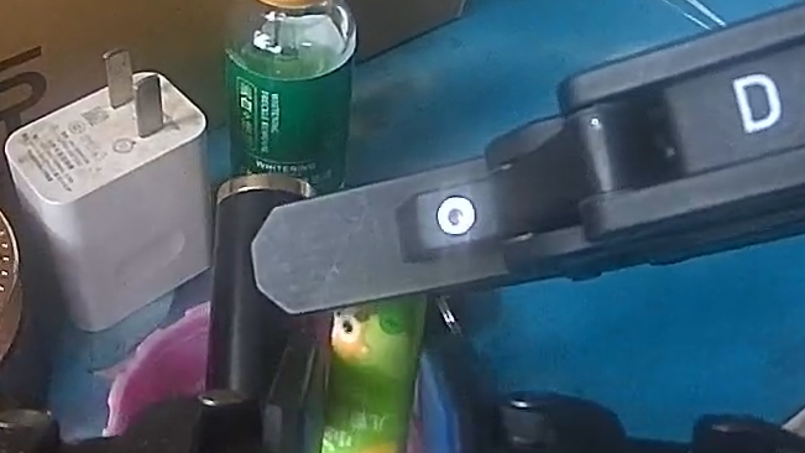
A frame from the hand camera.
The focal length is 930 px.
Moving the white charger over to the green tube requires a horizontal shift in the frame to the right.
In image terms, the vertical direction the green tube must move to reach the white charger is up.
